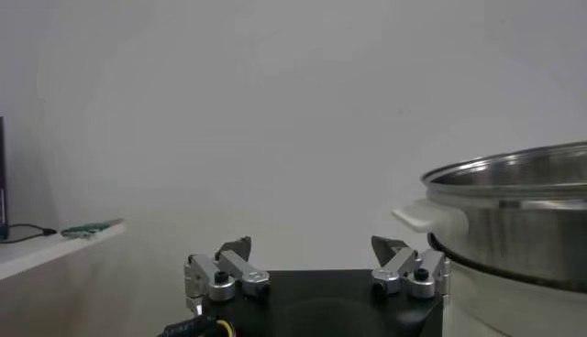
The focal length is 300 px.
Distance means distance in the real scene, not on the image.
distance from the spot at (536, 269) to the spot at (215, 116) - 587 mm.
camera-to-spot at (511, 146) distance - 599 mm.
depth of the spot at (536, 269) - 213 mm.
